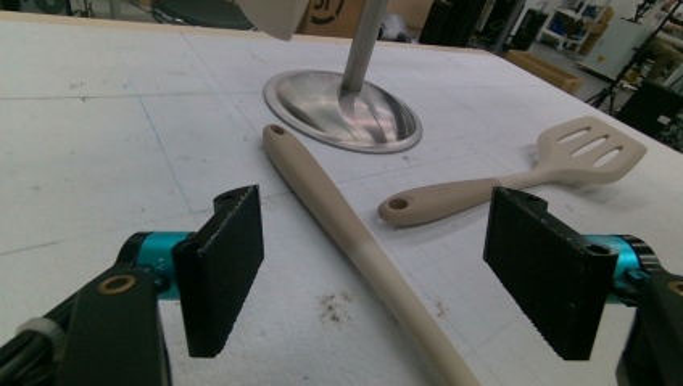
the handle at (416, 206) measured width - 2.0 centimeters
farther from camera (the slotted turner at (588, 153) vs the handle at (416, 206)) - the slotted turner
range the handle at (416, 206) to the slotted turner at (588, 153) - 22.5 centimeters
